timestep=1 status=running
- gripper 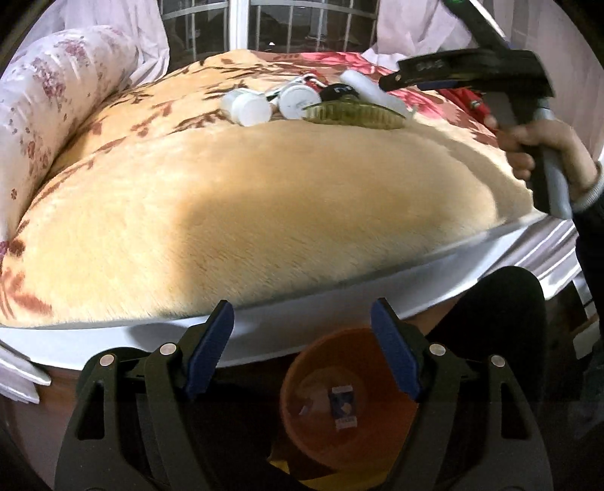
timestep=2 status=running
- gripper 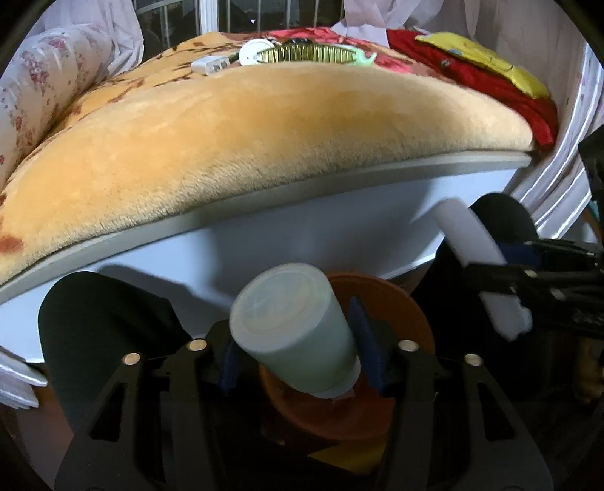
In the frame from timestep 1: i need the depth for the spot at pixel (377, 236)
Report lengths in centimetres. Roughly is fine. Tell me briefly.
About 15 centimeters.
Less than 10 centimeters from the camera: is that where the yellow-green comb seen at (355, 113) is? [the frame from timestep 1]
No.
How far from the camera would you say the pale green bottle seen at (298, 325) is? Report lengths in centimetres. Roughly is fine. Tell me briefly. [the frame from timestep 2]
Maybe 7 centimeters.
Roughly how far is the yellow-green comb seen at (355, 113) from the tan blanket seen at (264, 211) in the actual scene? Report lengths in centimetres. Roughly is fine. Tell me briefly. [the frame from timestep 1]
I get 15 centimeters.
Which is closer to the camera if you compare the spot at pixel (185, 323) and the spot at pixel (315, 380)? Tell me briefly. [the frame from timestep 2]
Looks like the spot at pixel (315, 380).
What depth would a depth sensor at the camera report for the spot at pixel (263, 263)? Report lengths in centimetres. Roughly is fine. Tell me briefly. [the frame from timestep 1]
Its depth is about 13 centimeters.
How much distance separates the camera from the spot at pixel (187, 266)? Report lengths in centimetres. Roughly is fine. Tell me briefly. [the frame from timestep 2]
23 centimeters from the camera.
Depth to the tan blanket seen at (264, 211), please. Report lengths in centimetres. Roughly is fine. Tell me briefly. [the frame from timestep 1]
Estimated at 13 centimeters.
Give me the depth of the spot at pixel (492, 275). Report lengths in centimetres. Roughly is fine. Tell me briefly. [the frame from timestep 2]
About 10 centimeters.
